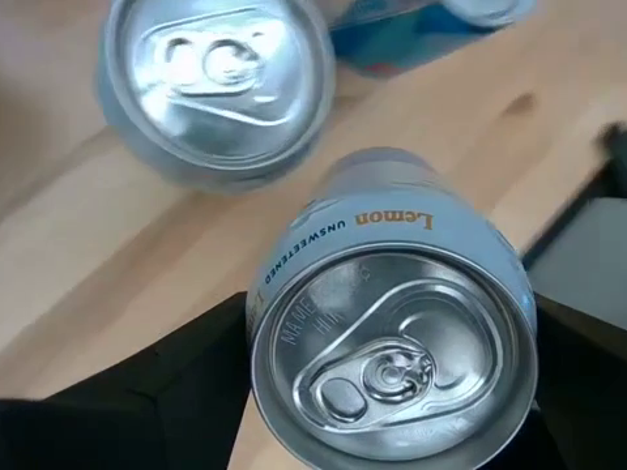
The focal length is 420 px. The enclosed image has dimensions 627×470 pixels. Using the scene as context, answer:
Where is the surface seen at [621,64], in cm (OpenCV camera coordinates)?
(25.6, -14.2, 32.8)

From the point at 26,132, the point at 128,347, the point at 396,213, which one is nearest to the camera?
the point at 396,213

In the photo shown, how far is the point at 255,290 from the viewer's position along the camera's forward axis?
0.300 ft

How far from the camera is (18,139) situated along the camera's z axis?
21.0 cm

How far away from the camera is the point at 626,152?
12.85 inches

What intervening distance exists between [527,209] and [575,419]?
26.9cm

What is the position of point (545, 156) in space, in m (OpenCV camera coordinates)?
(0.180, -0.061, 0.313)

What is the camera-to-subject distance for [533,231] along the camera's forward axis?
317 millimetres

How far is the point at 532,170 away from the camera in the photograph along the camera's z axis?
310mm

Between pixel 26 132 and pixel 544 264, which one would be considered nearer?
pixel 26 132

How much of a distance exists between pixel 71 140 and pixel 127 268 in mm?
68

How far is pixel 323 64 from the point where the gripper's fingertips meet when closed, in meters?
0.075

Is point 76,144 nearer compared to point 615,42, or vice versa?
point 76,144

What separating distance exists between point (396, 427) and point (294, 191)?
0.182m

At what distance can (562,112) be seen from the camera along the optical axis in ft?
1.030

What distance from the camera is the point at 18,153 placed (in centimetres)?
21.1

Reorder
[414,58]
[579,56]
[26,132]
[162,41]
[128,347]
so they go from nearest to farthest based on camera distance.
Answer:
[162,41] → [414,58] → [26,132] → [128,347] → [579,56]

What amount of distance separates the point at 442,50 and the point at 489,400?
115mm

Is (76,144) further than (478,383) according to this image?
Yes

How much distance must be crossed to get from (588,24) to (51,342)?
420 mm

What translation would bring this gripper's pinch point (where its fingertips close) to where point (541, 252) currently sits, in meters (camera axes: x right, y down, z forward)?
(0.162, -0.006, 0.214)

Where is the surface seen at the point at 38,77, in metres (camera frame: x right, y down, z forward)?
(-0.128, -0.074, 0.210)

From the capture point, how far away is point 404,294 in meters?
0.079

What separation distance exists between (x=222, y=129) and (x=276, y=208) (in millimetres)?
129

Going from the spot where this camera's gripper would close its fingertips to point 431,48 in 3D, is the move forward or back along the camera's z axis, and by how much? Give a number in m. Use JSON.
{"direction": "forward", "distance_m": 0.036}

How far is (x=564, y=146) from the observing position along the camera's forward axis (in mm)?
318

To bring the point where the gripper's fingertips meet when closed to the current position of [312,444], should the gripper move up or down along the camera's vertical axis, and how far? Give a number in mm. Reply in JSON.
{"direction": "down", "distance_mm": 24}
